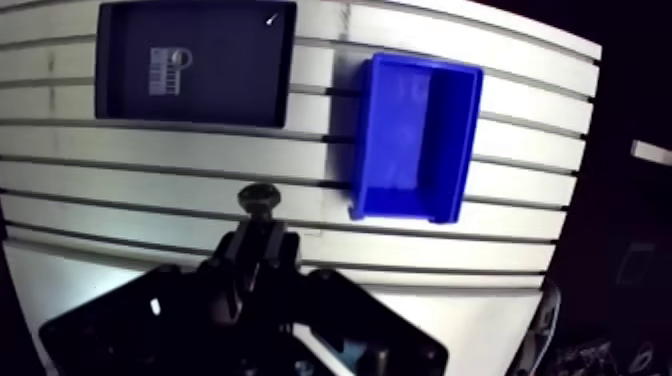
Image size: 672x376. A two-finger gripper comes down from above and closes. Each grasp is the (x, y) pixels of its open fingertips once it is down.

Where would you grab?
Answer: [[346, 100], [384, 119]]

